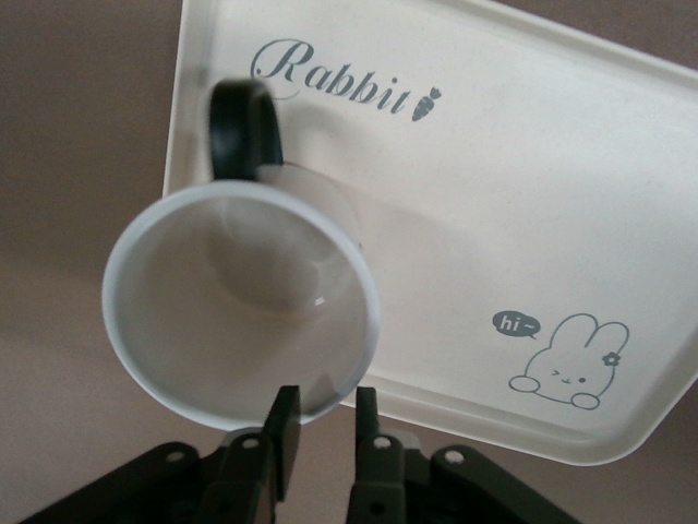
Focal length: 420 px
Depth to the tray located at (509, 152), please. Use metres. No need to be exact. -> The camera is 0.20 m from the tray located at (509, 152).
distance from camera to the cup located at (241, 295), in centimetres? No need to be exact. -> The depth is 23 cm.
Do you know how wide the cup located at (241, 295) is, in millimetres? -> About 95 mm, judging by the image.
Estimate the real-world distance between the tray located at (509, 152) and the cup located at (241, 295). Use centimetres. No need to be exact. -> 15 cm or so.
